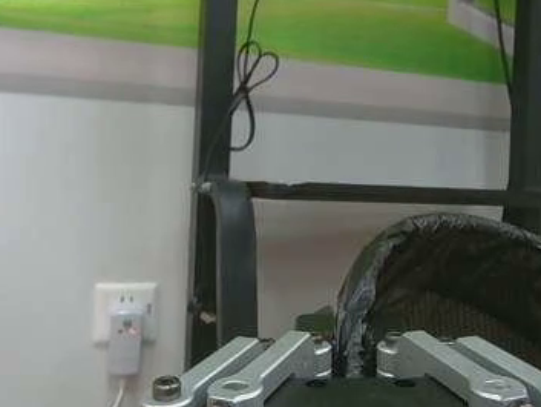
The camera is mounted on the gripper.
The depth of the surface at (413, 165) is 101.0 cm.
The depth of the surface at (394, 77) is 99.1 cm.
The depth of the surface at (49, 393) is 85.8 cm.
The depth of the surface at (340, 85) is 96.3 cm.
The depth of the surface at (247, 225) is 66.0 cm.
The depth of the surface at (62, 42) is 84.0 cm.
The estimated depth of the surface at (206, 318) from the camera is 72.6 cm.
